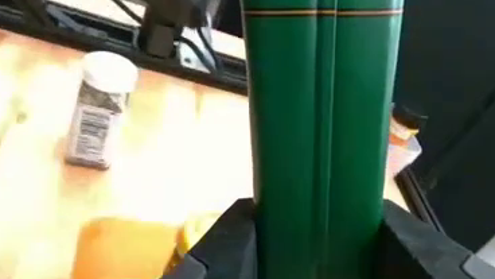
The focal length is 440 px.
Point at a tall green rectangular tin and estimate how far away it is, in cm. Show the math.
Position in the image: (327, 127)
Edges: (250, 134), (388, 134)
Size in the image = 388 - 250 = 138 px
Physical size ≈ 2.7 cm
Distance from the camera = focal length * physical size / size in the image = 440 * 2.7 / 138 = 8.6 cm
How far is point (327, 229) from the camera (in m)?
0.092
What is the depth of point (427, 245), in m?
0.079
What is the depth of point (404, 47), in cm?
132.8
